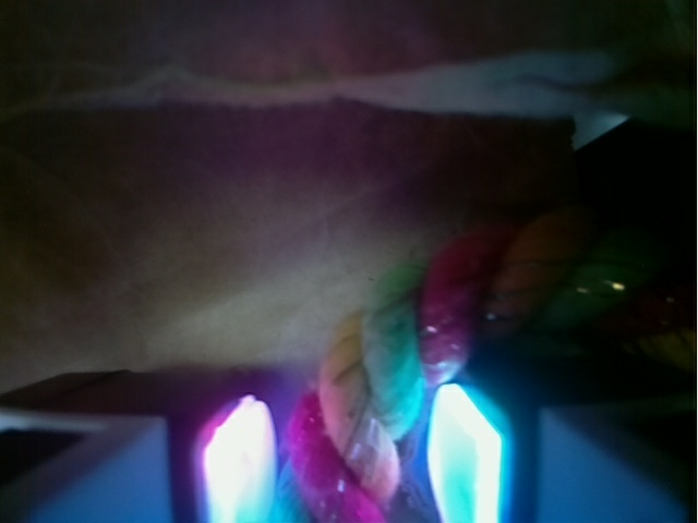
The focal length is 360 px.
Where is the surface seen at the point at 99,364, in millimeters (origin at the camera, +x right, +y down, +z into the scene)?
(-46, 19, 69)

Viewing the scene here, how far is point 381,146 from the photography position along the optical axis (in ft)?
0.223

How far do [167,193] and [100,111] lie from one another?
1.9 centimetres

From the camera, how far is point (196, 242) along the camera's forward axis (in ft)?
0.222

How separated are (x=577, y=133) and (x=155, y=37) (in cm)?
8.4

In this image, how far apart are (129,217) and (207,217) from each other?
15 mm

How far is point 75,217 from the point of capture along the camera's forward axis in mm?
67

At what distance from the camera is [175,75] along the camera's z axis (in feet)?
0.207

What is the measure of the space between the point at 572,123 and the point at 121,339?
100mm

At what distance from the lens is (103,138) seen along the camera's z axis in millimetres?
65

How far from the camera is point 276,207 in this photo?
0.224ft

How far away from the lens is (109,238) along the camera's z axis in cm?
6.8

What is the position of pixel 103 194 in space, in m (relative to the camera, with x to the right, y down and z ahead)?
(-0.044, -0.014, 0.067)

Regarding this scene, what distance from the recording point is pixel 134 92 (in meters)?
0.063
